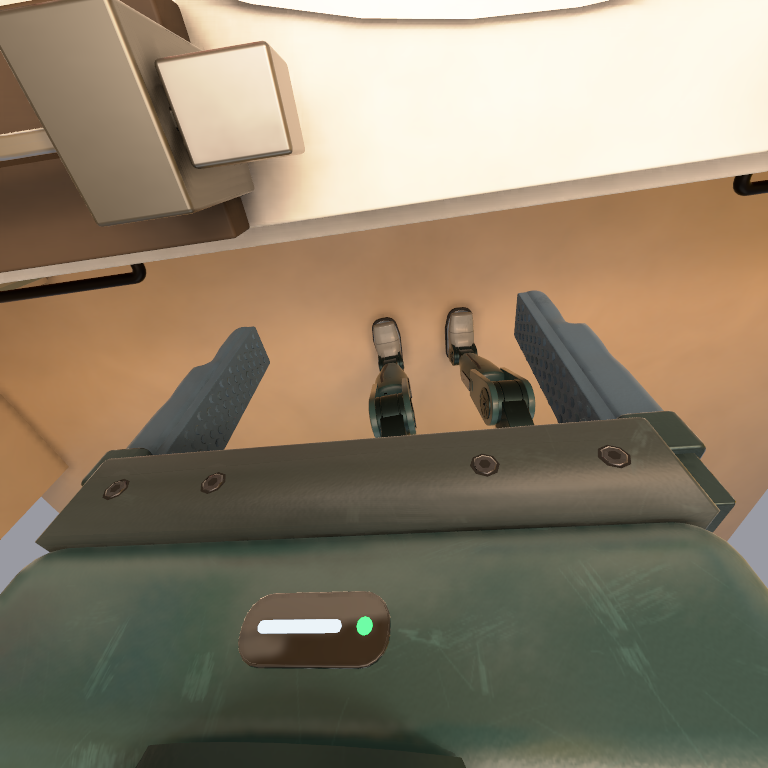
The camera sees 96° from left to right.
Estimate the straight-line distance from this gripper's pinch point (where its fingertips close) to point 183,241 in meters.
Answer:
0.134

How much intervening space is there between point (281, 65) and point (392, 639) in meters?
0.179

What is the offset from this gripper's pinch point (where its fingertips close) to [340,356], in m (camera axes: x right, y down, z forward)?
(-0.160, -0.078, 1.118)

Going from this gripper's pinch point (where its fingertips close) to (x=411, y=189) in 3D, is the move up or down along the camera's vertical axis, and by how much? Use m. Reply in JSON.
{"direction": "up", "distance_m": 0.096}

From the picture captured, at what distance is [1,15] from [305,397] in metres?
1.290

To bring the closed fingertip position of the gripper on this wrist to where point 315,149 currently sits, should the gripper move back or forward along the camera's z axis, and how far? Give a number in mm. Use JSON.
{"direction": "forward", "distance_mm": 47}

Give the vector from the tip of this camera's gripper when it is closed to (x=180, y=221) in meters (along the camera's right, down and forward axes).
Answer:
(-0.112, -0.066, 0.039)

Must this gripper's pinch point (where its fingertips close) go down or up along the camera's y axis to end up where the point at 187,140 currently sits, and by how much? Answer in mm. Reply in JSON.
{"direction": "up", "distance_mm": 67}

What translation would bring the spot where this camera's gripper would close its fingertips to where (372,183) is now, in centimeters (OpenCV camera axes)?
(-0.7, -9.8, 5.8)

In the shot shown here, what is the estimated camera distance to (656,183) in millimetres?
259

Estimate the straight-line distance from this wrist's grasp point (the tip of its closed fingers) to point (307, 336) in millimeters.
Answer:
1110

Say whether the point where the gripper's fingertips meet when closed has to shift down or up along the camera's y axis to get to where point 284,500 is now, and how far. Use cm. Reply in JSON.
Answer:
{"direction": "down", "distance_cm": 4.4}

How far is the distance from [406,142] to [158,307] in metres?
1.212

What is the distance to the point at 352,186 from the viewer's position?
20.9 cm

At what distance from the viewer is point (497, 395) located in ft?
2.455

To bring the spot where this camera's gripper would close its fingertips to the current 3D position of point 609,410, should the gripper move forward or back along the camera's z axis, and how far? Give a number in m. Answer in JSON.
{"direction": "back", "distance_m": 0.069}

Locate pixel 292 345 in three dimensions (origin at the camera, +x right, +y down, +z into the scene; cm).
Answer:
(-32.8, -13.8, 123.6)

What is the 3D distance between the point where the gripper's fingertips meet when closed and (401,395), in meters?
0.634

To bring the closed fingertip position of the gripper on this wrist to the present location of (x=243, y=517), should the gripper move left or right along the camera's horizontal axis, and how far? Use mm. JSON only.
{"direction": "left", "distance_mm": 24}

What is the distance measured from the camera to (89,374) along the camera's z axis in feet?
4.167
